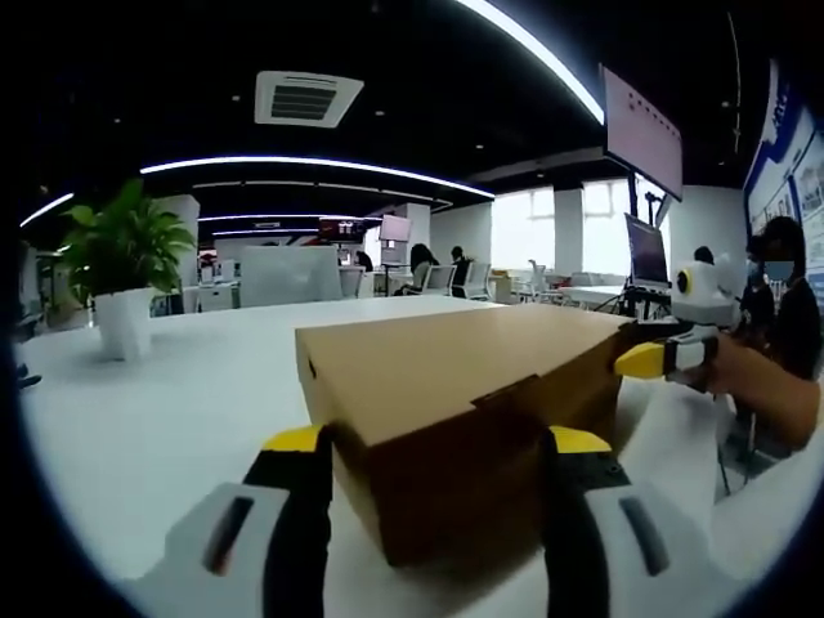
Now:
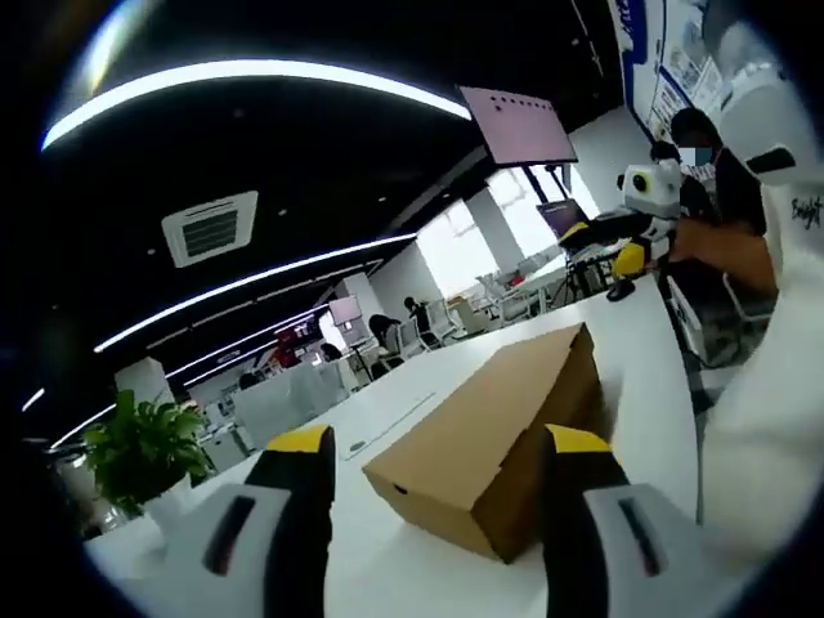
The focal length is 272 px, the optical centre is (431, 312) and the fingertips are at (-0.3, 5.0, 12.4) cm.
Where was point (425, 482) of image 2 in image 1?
[348, 377]
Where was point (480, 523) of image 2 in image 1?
[370, 486]
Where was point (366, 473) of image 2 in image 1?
[296, 336]
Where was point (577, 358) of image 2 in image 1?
[597, 361]
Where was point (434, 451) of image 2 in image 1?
[383, 350]
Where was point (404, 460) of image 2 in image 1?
[348, 343]
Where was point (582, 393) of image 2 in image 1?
[597, 397]
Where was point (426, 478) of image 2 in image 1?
[353, 374]
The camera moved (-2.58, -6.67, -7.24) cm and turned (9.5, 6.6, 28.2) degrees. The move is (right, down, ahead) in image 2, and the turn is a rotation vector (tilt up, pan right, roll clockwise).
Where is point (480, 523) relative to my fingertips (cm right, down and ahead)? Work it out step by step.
Same point in image 1: (370, 486)
Lens distortion: too large to triangulate
Depth: about 13.5 cm
Right of the camera: about 3.2 cm
Down from the camera: about 13.7 cm
From the fingertips = (right, down, depth) - fingertips = (3.2, 13.7, 13.5) - (-0.3, 5.0, 12.4) = (3.5, 8.7, 1.1) cm
If I closed now, would that point be between the fingertips? no
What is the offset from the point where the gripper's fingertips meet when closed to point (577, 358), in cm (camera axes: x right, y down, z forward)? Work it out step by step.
Same point in image 1: (597, 361)
Lens distortion: too large to triangulate
Depth: about 29.1 cm
Right of the camera: about 17.6 cm
Down from the camera: about 5.6 cm
From the fingertips = (right, down, depth) - fingertips = (17.6, 5.6, 29.1) - (-0.3, 5.0, 12.4) = (17.9, 0.6, 16.7) cm
If I closed now, would that point be between the fingertips? no
